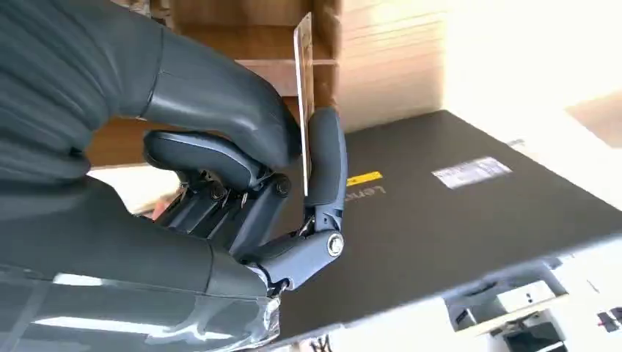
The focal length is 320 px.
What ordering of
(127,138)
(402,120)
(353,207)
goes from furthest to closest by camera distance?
(402,120), (353,207), (127,138)

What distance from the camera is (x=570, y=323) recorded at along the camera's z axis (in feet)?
9.38

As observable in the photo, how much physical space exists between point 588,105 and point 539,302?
9.556ft

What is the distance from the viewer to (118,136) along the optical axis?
0.20 metres

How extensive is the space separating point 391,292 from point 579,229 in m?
0.15

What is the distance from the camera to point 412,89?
0.41 m

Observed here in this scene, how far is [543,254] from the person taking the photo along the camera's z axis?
221 mm

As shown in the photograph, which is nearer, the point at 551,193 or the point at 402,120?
the point at 551,193

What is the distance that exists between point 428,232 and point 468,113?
0.30 meters

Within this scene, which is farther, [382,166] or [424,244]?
[382,166]

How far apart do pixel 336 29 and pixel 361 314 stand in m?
0.19

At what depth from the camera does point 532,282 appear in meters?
2.92

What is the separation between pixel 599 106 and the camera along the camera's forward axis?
0.58 m

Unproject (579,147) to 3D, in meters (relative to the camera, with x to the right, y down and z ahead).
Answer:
(0.420, -0.050, 0.493)

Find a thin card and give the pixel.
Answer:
(302, 96)

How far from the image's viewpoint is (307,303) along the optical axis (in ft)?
0.72

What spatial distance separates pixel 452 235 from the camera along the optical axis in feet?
0.82

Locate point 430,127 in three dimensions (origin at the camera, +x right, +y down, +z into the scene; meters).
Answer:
(0.154, -0.066, 0.411)
